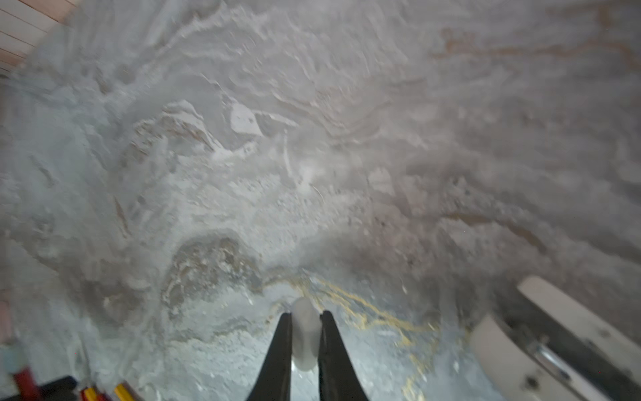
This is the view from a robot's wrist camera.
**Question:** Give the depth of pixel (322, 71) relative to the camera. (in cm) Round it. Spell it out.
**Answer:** Fifteen centimetres

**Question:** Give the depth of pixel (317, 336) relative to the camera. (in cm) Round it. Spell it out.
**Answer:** Eight centimetres

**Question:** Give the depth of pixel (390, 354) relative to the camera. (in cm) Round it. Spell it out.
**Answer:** Twelve centimetres

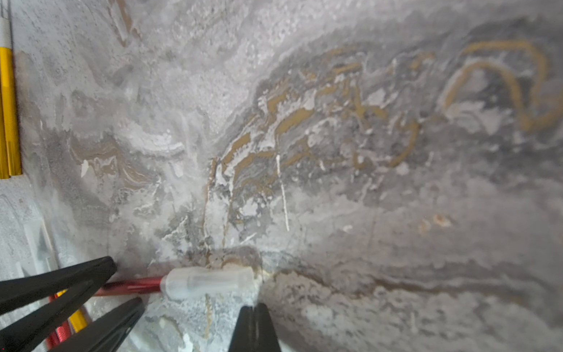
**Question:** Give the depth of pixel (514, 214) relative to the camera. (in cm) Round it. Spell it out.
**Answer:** Seven centimetres

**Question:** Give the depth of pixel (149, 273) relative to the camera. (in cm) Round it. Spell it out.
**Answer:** Thirteen centimetres

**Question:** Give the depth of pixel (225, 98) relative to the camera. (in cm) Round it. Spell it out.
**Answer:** Ten centimetres

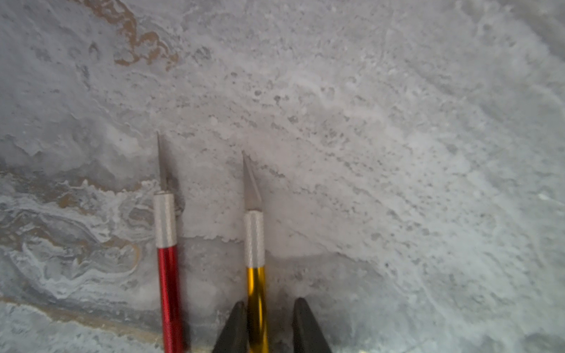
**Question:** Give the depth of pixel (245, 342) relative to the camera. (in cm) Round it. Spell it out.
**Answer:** Nine centimetres

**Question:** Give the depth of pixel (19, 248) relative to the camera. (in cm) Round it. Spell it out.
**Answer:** Ten centimetres

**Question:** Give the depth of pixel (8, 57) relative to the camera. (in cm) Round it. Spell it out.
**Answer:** Ten centimetres

